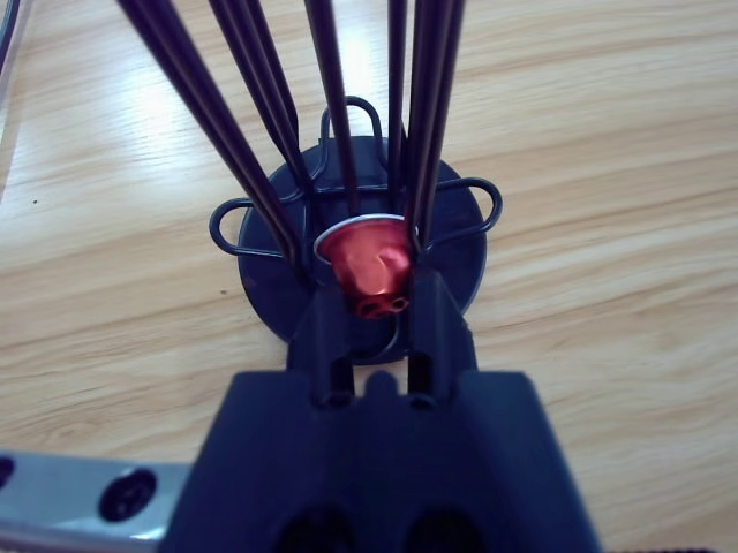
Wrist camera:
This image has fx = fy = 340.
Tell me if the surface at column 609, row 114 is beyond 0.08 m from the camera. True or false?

true

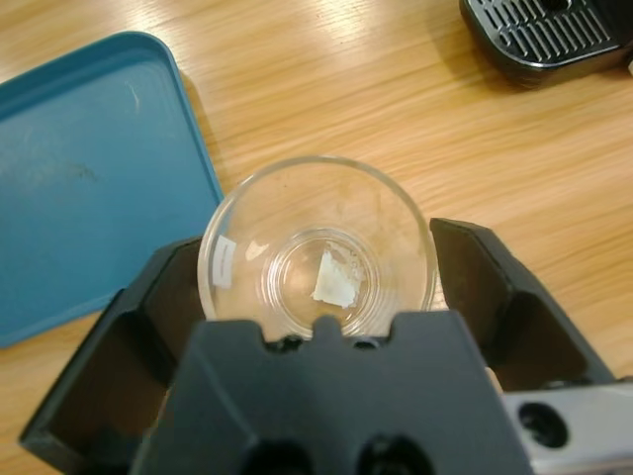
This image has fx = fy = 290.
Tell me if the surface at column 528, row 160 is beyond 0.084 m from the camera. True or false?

true

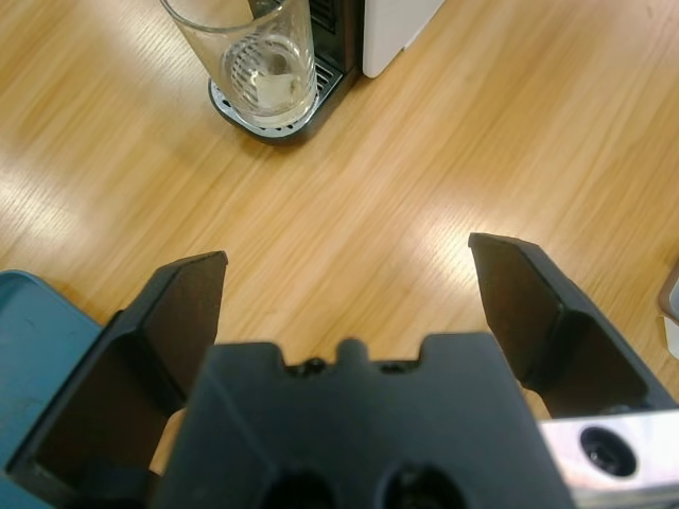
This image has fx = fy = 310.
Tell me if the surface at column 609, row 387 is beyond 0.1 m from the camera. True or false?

false

